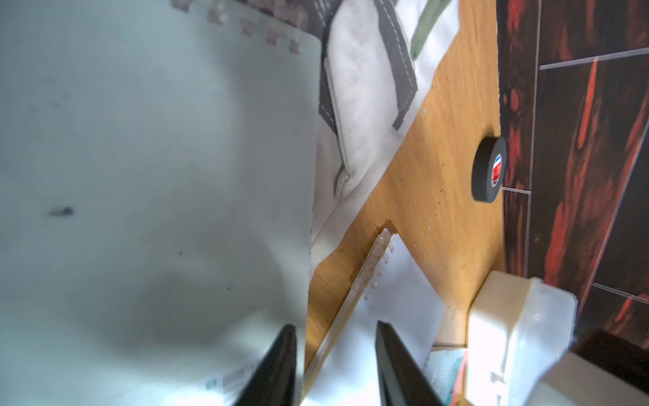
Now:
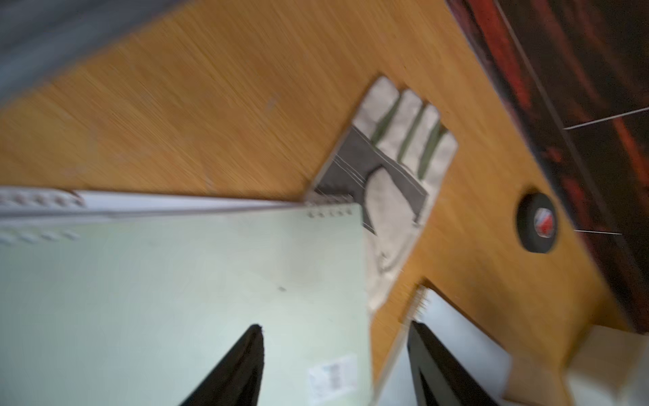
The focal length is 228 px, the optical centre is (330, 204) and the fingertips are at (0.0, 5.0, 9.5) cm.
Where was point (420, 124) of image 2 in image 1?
out of view
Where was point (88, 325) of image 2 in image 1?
out of view
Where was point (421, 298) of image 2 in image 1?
[384, 245]
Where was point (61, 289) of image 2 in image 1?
out of view
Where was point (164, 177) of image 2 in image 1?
out of view
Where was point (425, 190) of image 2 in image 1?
[415, 79]
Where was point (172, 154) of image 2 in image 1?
out of view
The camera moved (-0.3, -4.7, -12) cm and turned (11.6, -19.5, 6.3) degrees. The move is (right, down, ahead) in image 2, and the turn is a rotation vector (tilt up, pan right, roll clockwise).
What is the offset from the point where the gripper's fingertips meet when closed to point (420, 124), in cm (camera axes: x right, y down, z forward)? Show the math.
Same point in image 1: out of view, so can't triangulate
Estimated depth ≈ 27.8 cm
Right of the camera ≈ 11.0 cm
Down from the camera ≈ -9.1 cm
Offset = (right, down, depth) - fingertips = (11.0, -9.1, 27.8) - (0.0, 5.0, 9.5) = (11.0, -14.1, 18.3) cm
If I closed now, would that point be between the fingertips? no
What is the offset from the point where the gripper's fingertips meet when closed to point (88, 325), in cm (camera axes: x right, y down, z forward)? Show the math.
Same point in image 1: out of view, so can't triangulate
Estimated depth ≈ 15.1 cm
Right of the camera ≈ -16.2 cm
Down from the camera ≈ 7.6 cm
Offset = (right, down, depth) - fingertips = (-16.2, 7.6, 15.1) - (0.0, 5.0, 9.5) = (-16.2, 2.6, 5.6) cm
If I closed now, would that point be between the fingertips? no
